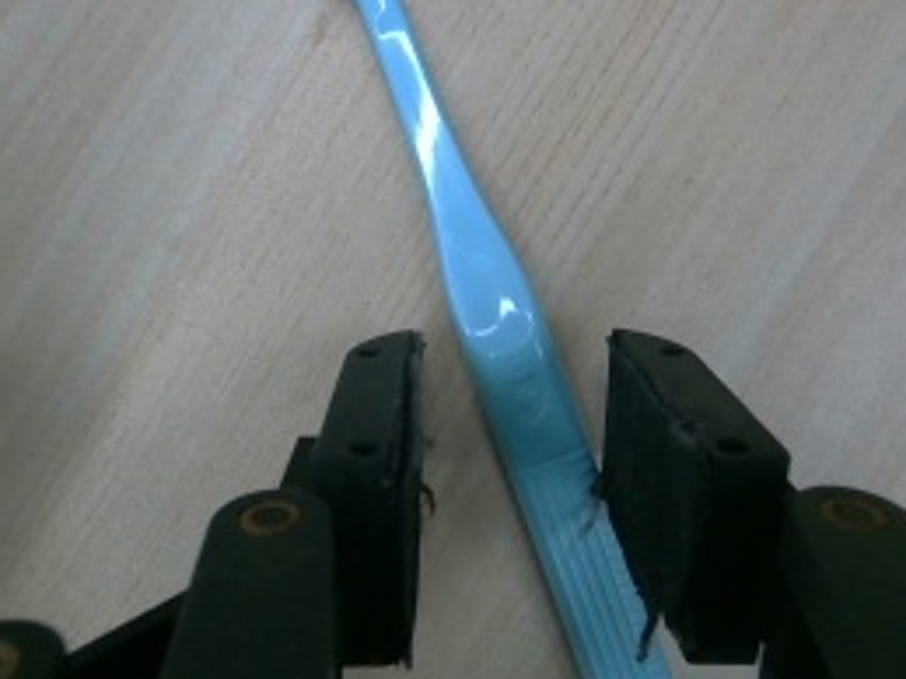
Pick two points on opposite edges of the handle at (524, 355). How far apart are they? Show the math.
Actual size ≈ 1.1 cm
Opposite edges: (477, 373), (556, 344)
Size in pixels = √((556 - 477)² + (373 - 344)²) = 84 px
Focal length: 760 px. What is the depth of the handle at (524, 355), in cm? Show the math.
Depth = focal length × actual size / size in pixels = 760 × 1.1 / 84 = 10.0 cm
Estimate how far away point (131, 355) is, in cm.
11.2
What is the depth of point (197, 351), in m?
0.113
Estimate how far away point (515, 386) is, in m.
0.096
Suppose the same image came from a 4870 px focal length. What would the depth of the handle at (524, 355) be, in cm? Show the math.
Depth = focal length × actual size / size in pixels = 4870 × 1.1 / 84 = 63.8 cm
